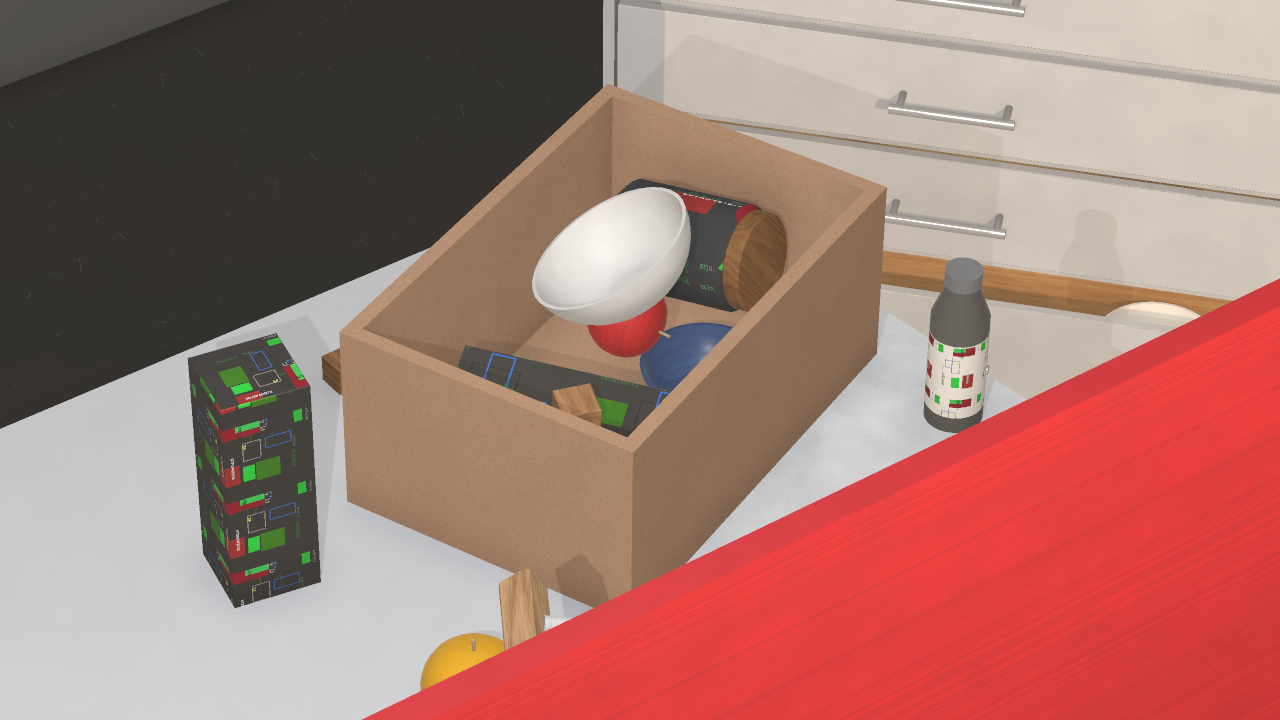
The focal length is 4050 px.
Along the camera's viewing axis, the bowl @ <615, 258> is 3.22 m out.
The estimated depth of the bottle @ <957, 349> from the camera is 3.17 m.
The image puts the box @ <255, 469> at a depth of 2.99 m.
